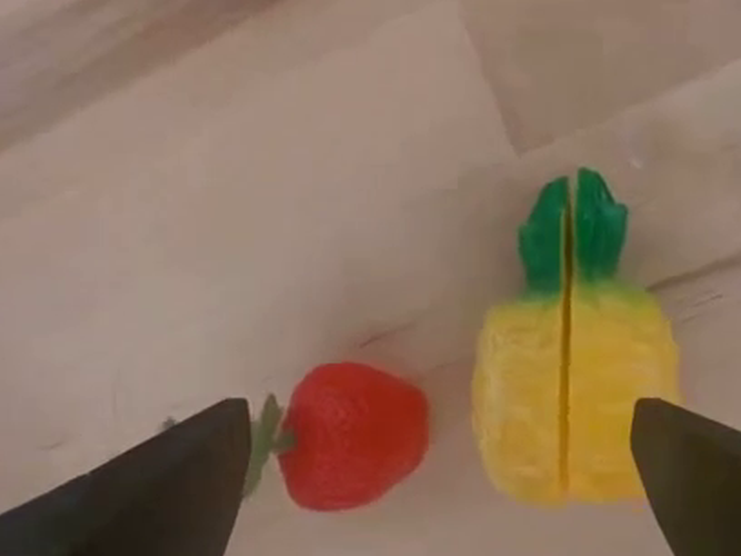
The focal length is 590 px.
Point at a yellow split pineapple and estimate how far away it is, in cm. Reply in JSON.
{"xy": [573, 397], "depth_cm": 12.5}
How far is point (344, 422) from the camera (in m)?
0.148
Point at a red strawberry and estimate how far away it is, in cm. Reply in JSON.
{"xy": [351, 435], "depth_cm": 14.8}
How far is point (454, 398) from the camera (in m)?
0.175
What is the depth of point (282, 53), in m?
0.169
